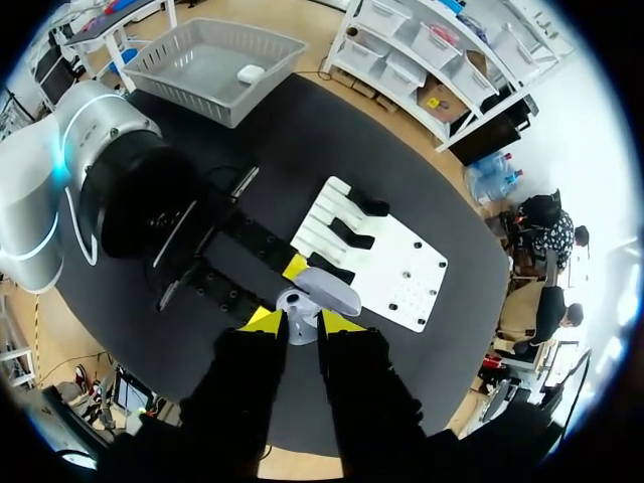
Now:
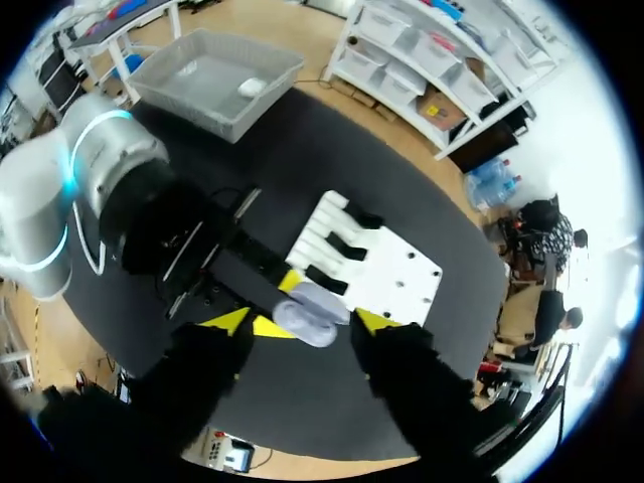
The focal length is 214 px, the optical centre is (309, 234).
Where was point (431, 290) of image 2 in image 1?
[437, 281]
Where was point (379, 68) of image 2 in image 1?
[380, 59]
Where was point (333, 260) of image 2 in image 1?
[337, 248]
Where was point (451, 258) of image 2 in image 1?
[456, 249]
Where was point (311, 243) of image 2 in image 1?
[313, 230]
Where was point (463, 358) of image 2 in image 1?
[466, 353]
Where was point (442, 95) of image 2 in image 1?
[443, 86]
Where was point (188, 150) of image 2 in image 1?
[185, 137]
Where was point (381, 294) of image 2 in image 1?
[388, 284]
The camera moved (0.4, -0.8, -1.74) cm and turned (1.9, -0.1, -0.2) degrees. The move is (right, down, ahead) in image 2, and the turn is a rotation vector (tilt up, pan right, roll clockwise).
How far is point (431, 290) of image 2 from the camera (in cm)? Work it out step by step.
In image 1: (437, 281)
Lens distortion: too large to triangulate
Depth ≈ 37.1 cm
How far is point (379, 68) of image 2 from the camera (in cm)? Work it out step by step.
In image 1: (380, 59)
Lens distortion: too large to triangulate
Depth ≈ 117.6 cm
